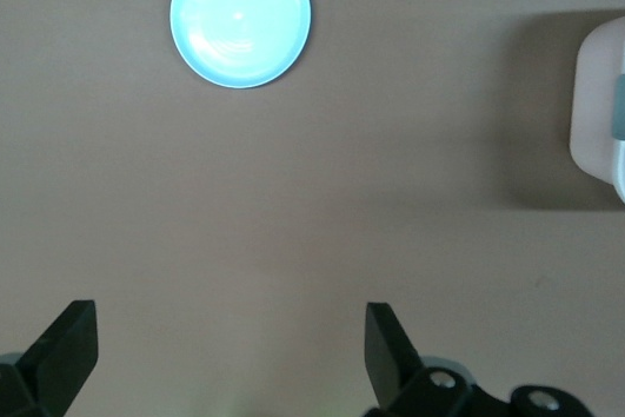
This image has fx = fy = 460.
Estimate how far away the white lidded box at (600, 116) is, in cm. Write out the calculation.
Real size ≈ 18.1 cm
Edge pixels: (600, 25), (600, 179)
Size in pixels = 179 - 25 = 154 px
Distance from the camera = focal length × real size / size in pixels = 460 × 18.1 / 154 = 54.1 cm
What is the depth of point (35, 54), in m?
0.651
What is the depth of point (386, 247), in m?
0.645
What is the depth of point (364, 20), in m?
0.599
